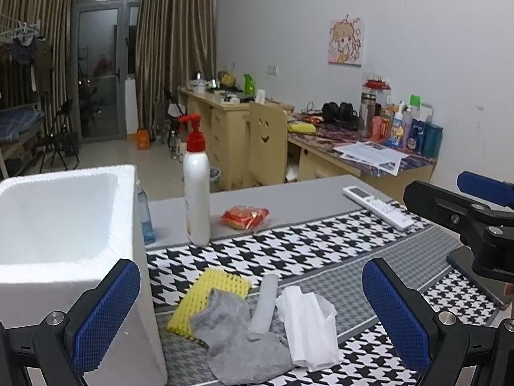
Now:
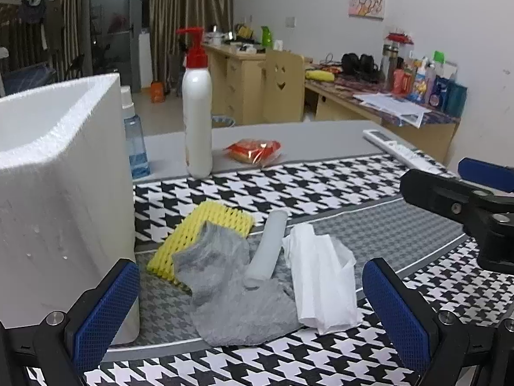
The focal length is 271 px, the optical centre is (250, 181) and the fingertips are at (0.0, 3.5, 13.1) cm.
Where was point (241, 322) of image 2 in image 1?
[249, 366]
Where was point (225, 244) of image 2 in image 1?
[230, 306]
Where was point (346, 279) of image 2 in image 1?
[329, 328]
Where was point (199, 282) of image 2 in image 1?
[212, 337]
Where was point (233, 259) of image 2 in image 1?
[237, 317]
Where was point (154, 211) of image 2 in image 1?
[164, 277]
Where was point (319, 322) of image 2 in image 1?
[309, 362]
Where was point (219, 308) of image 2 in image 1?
[230, 356]
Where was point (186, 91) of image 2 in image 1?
[187, 172]
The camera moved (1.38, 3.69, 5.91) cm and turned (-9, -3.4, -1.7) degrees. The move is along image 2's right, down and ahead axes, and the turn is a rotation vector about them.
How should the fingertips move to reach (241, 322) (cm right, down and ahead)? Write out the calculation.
Match in image 1: (249, 366)
Lens distortion: too large to triangulate
Estimated depth ≈ 18.1 cm
Right of the camera ≈ -0.7 cm
Down from the camera ≈ 10.4 cm
Offset = (right, down, depth) - fingertips = (-0.7, 10.4, 18.1) - (0.0, 3.5, 13.1) = (-0.7, 6.9, 5.0) cm
Is that point where the fingertips would close? no
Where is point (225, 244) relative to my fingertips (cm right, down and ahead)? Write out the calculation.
Match in image 1: (230, 306)
Lens distortion: too large to triangulate
Estimated depth ≈ 24.0 cm
Right of the camera = (x - centre x) × depth / focal length = (225 - 250) × 24.0 / 271 = -2.2 cm
Down from the camera = (y - centre y) × depth / focal length = (244 - 181) × 24.0 / 271 = 5.6 cm
Offset = (right, down, depth) - fingertips = (-2.2, 5.6, 24.0) - (0.0, 3.5, 13.1) = (-2.2, 2.1, 10.9) cm
Is that point where the fingertips would close? no
